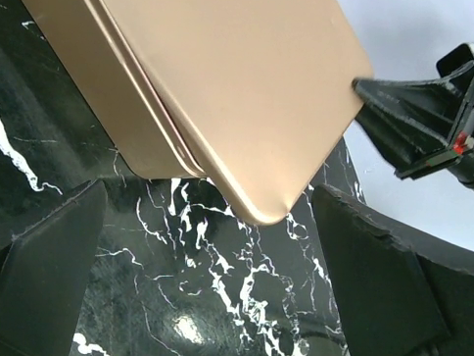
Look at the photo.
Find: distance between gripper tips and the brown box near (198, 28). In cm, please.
Roughly 10.6 cm.
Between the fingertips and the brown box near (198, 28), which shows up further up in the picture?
The brown box near (198, 28).
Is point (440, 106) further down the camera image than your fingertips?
No.
